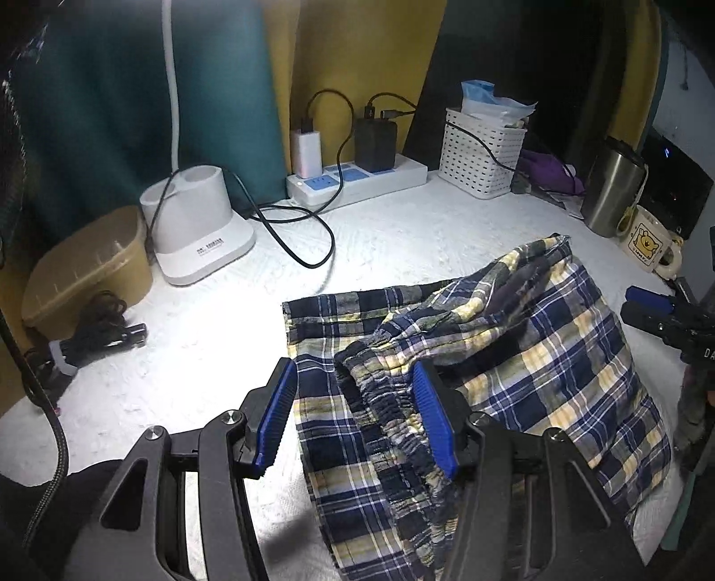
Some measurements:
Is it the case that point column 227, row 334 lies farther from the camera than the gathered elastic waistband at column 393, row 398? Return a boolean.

True

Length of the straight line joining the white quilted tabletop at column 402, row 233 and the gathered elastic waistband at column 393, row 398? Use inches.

8 inches

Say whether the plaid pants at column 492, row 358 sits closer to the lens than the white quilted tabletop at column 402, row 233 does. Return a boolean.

True

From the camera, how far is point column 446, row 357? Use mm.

120 millimetres

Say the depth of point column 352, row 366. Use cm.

12 centimetres

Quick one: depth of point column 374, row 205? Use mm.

321 millimetres

